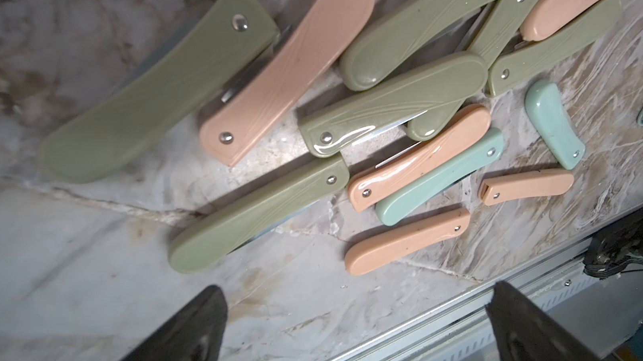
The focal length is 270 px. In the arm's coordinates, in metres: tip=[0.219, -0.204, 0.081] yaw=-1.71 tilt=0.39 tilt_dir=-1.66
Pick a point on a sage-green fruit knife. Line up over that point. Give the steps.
Sage-green fruit knife: pixel (249, 217)
Spot straight below the gripper: (316, 197)
Offset right in the picture ≈ -0.034 m
Offset up in the picture ≈ -0.003 m
Picture right, in the arm's axes = (cos(yaw), sin(yaw)) = (cos(-1.71), sin(-1.71)) = (-0.139, -0.990)
Picture up, in the arm's axes = (-sin(yaw), cos(yaw)) = (0.990, -0.139)
Move = offset right * picture right + offset up * picture up = -0.034 * (-0.139, -0.990) + (-0.003) * (0.990, -0.139) = (0.002, 0.034) m
Goal = tip + move = (0.219, -0.204) + (0.002, 0.034) = (0.221, -0.170) m
Distance to move = sqrt(0.002^2 + 0.034^2) = 0.034 m
Already lined up (within 0.02 m)? 0.034 >= 0.02, so no
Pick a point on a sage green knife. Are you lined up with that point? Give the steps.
Sage green knife: pixel (108, 136)
Spot straight below the gripper: (316, 197)
Offset right in the picture ≈ -0.075 m
Offset up in the picture ≈ 0.047 m
Picture right, in the arm's axes = (cos(yaw), sin(yaw)) = (cos(-1.71), sin(-1.71)) = (-0.139, -0.990)
Picture up, in the arm's axes = (-sin(yaw), cos(yaw)) = (0.990, -0.139)
Move = offset right * picture right + offset up * picture up = -0.075 * (-0.139, -0.990) + 0.047 * (0.990, -0.139) = (0.057, 0.068) m
Goal = tip + move = (0.219, -0.204) + (0.057, 0.068) = (0.276, -0.136) m
Distance to move = sqrt(0.057^2 + 0.068^2) = 0.089 m
Lined up (within 0.02 m)? 0.089 >= 0.02, so no
